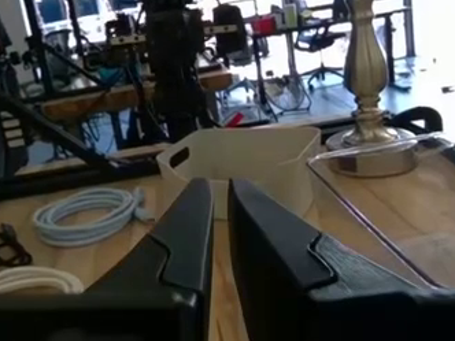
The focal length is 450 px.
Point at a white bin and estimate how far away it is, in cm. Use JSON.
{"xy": [259, 155], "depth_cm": 64.2}
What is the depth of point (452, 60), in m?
4.342
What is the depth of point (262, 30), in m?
4.145
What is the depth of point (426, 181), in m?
0.574
